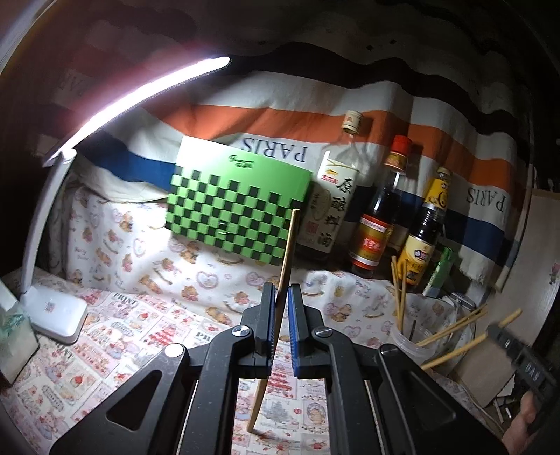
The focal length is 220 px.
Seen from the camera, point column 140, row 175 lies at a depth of 0.309 meters.
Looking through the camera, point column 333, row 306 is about 0.330 meters away.
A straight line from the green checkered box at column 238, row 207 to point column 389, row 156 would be 0.266 meters long.
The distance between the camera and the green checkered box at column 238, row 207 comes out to 0.267 meters.
